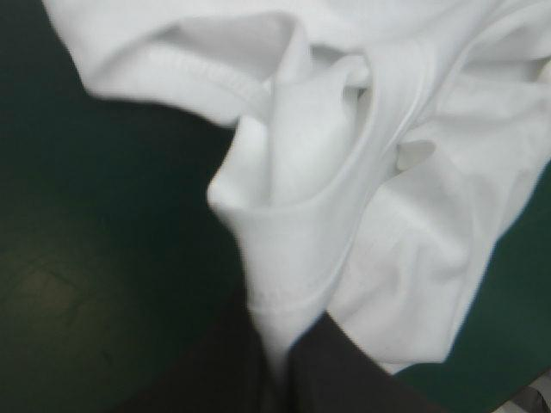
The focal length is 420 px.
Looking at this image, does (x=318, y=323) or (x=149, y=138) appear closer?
(x=318, y=323)

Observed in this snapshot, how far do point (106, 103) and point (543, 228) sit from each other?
0.826 feet

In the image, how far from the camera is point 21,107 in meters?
0.196

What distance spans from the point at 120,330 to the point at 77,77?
12.7 cm

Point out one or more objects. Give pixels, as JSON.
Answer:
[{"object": "T-shirt", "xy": [293, 249]}]

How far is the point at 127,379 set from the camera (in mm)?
224

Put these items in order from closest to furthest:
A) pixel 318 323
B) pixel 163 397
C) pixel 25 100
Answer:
1. pixel 163 397
2. pixel 318 323
3. pixel 25 100

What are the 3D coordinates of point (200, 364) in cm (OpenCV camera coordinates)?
(-1.2, 3.0, 7.1)

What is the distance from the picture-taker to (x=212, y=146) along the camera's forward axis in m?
0.212

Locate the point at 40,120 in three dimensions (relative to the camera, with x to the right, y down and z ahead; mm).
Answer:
(-107, -30, 199)

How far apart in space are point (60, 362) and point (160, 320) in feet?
0.172

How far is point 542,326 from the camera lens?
0.263 m

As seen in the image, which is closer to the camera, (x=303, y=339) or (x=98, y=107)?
(x=303, y=339)

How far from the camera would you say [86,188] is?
206 mm

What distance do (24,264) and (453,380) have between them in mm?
246

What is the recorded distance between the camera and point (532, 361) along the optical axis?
26.6 centimetres

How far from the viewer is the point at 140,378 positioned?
0.225m

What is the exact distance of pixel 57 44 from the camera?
19.5cm
